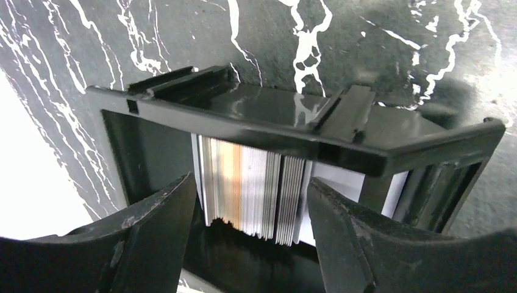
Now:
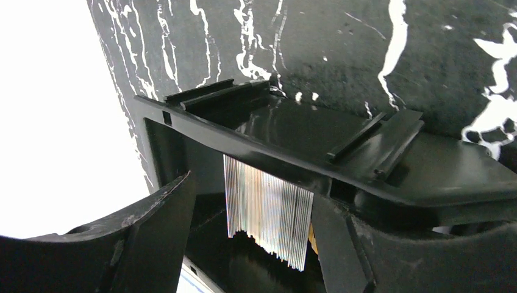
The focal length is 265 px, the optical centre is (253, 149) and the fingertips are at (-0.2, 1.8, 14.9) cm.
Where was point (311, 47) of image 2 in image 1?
[181, 31]
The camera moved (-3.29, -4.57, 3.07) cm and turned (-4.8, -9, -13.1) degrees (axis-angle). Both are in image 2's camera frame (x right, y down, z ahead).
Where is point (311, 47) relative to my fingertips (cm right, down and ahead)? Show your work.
In image 1: (181, 31)
Lens distortion: small
Without the rotation = (181, 31) rotated by (4.8, 9, 13.1) degrees = (253, -3)
Parallax in x = 253 - 311 = -58 px
Pixels from centre = 253 - 253 = 0 px
Depth = (focal length · move right - pixels from centre · move ahead) / parallax = (265 · (-3.29) - 0 · 3.07) / (-58) = (-871.85 - 0) / (-58) = -871.85 / (-58) = 15.0 cm
Right of the camera = (x - centre x) · depth / focal length = (311 - 253) · 15.0 / 265 = 3.3 cm
Down from the camera = (y - centre y) · depth / focal length = (47 - 149) · 15.0 / 265 = -5.8 cm
Offset = (right, down, depth) - fingertips = (3.3, -5.8, 15.0) - (-0.2, 1.8, 14.9) = (3.5, -7.6, 0.1) cm
If I closed now, would that point be between the fingertips? no
